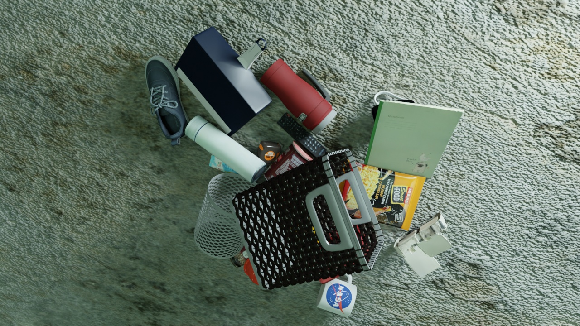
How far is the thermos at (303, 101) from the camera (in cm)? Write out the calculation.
Edges: (273, 63), (328, 123)
True span parallel to the image plane: about 20.7 cm
Apparent span = sqrt((328 - 273)^2 + (123 - 63)^2) = 81 px
Focal length: about 420 px
Distance = focal length * true span / apparent span = 420 * 20.7 / 81 = 107.3 cm
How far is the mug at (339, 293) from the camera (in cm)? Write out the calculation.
Edges: (346, 274), (346, 316)
True span parallel to the image plane: about 12.0 cm
Apparent span = 316 - 274 = 42 px
Distance = focal length * true span / apparent span = 420 * 12.0 / 42 = 120.0 cm
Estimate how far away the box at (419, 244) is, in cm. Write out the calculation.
Edges: (397, 252), (445, 221)
True span parallel to the image plane: about 14.6 cm
Apparent span = sqrt((445 - 397)^2 + (252 - 221)^2) = 57 px
Distance = focal length * true span / apparent span = 420 * 14.6 / 57 = 107.6 cm
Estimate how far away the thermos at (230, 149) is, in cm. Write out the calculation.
Edges: (188, 122), (261, 175)
True span parallel to the image plane: about 23.8 cm
Apparent span = sqrt((261 - 188)^2 + (175 - 122)^2) = 90 px
Distance = focal length * true span / apparent span = 420 * 23.8 / 90 = 111.1 cm
